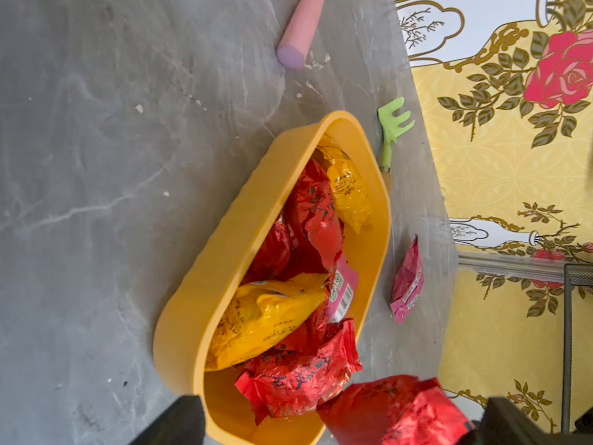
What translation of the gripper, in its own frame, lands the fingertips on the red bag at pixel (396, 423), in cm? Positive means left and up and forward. (-2.8, -6.2, 4.0)
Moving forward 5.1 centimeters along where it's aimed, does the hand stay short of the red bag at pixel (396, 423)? nope
